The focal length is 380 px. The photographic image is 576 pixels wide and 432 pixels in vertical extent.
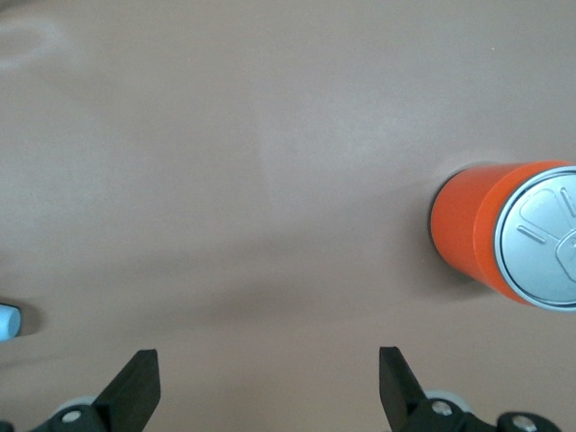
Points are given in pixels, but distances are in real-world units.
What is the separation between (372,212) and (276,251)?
175mm

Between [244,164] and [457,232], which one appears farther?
[244,164]

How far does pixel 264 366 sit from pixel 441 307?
32.8 centimetres

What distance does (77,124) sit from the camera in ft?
2.097

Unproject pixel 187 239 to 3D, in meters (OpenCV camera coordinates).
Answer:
(-0.173, 0.040, 0.651)

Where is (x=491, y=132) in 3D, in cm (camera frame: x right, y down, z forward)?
(33.2, -13.6, 60.0)

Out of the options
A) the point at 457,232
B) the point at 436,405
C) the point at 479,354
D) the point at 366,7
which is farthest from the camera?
the point at 479,354

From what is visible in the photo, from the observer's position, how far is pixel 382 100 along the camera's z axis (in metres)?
0.604

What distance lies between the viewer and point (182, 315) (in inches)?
26.27

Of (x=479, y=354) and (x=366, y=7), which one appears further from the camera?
(x=479, y=354)

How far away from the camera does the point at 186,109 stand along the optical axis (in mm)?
626

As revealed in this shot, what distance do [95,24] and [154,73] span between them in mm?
126

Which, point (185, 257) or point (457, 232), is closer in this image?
point (457, 232)

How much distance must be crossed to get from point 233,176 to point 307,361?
0.352 m

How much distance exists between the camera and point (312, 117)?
2.015 ft

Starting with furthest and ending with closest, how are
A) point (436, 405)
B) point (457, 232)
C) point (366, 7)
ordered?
point (366, 7)
point (457, 232)
point (436, 405)

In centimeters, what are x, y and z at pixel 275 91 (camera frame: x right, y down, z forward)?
(-1.9, -20.4, 61.3)

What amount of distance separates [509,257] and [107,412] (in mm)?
437

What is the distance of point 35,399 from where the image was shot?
2.307 feet

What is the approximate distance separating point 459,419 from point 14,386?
2.832ft

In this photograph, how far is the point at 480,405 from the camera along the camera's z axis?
25.67 inches

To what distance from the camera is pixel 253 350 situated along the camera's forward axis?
0.667 meters

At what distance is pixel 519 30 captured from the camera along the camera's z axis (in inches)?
22.85
